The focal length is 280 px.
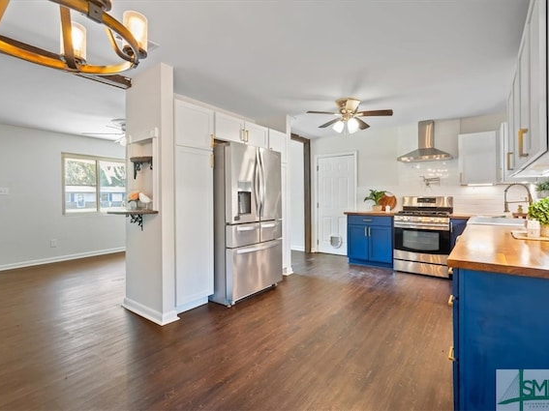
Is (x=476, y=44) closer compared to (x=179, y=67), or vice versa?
(x=476, y=44)

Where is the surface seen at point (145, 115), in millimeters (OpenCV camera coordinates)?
(-1295, -909, 2851)

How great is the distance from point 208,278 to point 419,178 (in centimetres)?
388

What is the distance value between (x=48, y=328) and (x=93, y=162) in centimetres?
432

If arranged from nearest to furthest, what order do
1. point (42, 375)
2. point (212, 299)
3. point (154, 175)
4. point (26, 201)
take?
1. point (42, 375)
2. point (154, 175)
3. point (212, 299)
4. point (26, 201)

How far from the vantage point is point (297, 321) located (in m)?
2.67

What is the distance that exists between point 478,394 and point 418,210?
3841 mm

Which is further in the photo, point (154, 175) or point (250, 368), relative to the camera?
point (154, 175)

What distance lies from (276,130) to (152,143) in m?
2.18

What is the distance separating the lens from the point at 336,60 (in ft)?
8.46

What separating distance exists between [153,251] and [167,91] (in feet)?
5.16

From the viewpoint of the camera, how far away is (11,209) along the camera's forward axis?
494cm

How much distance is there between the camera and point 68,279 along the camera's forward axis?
4260 millimetres

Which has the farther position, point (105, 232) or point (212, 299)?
point (105, 232)

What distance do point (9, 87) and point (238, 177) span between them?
9.19 feet

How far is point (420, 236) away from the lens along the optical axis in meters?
4.15

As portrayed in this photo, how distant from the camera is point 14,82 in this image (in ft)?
10.3

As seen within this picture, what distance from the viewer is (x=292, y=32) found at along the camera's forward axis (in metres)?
2.16

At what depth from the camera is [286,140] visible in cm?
432

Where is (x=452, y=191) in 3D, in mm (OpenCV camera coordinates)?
(2938, -224, 4444)

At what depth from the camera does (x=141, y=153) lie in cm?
296

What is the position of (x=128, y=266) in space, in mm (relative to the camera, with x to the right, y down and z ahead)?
(-1603, 670, 3116)

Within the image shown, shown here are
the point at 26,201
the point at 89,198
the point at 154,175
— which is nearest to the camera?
the point at 154,175
